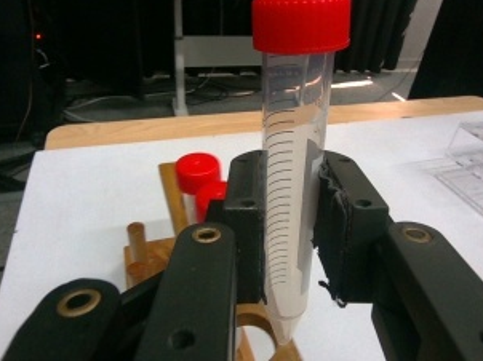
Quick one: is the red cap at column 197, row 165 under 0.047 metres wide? Yes.
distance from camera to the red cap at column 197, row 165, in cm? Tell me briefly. The red cap at column 197, row 165 sits 15.7 centimetres from the camera.
